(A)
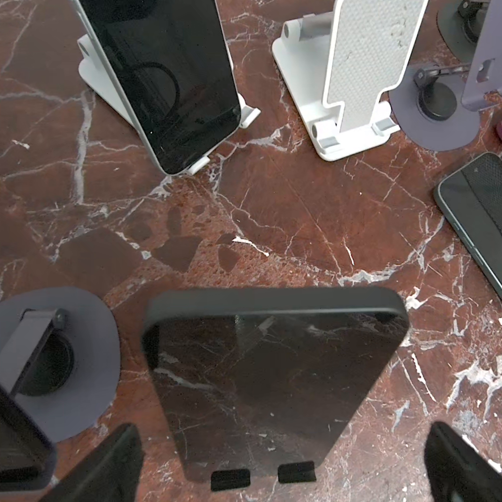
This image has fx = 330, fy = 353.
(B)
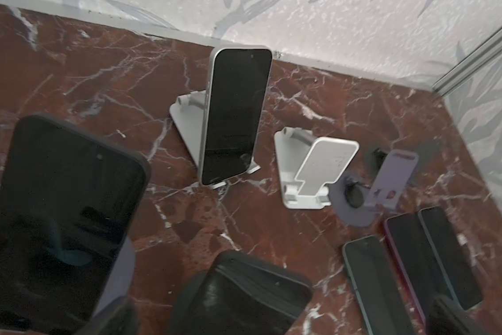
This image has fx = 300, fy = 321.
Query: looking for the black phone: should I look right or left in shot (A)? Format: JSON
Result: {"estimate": "left"}
